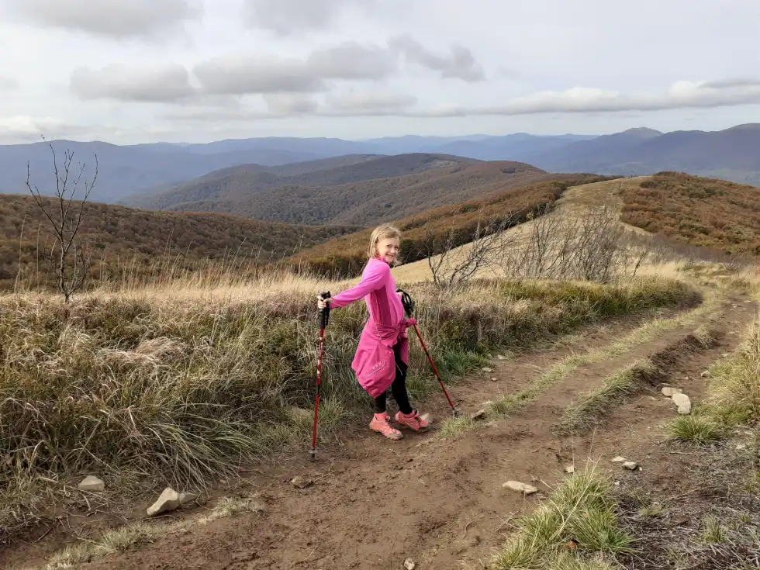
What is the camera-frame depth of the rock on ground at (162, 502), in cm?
327.1
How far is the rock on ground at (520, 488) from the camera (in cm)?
343.4
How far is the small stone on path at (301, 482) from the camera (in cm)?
380.5
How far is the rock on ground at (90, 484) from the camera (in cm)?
331.6
